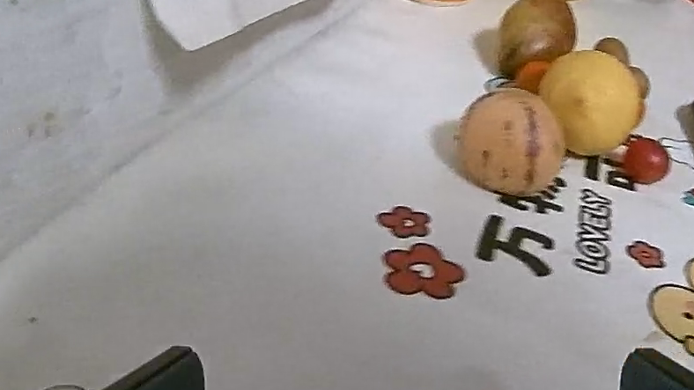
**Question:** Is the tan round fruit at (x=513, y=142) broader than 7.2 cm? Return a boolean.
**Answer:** False

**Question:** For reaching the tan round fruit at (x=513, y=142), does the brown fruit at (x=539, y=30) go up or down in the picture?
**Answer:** Down.

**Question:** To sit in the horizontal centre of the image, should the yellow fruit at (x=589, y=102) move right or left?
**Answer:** Left.

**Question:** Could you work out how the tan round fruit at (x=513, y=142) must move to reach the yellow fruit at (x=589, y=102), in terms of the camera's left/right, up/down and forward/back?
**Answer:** 4.4 cm to the right, 2.3 cm up, 3.3 cm forward.

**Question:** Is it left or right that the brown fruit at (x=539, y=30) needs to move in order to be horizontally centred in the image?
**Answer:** Left.

